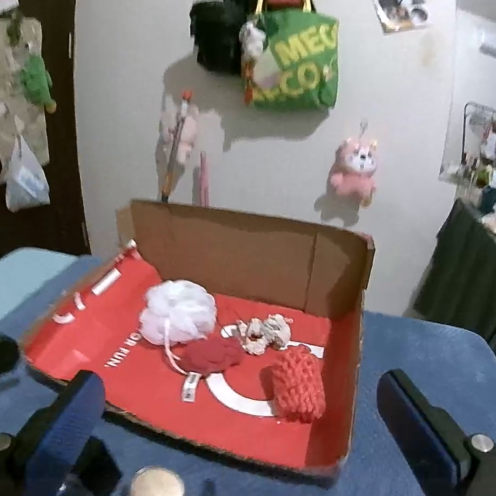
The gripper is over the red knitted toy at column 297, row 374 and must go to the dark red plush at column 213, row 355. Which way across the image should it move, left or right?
left
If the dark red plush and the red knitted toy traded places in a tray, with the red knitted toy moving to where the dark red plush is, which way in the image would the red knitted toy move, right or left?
left
